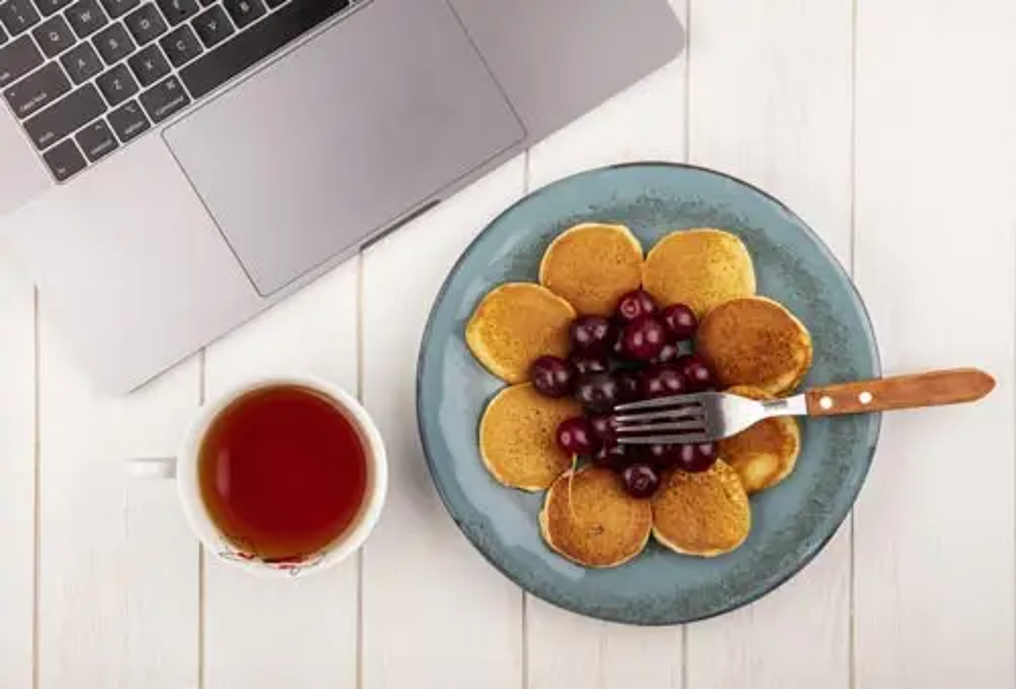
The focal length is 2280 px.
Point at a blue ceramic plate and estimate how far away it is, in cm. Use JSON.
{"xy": [771, 513], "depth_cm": 118.2}
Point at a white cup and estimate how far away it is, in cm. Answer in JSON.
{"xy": [214, 533], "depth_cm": 114.6}
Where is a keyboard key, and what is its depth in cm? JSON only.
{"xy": [66, 116], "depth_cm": 116.8}
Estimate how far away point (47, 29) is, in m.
1.163
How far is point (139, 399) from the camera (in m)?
1.214
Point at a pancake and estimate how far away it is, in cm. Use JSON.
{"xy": [754, 344], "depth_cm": 116.9}
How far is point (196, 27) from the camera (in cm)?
117.1
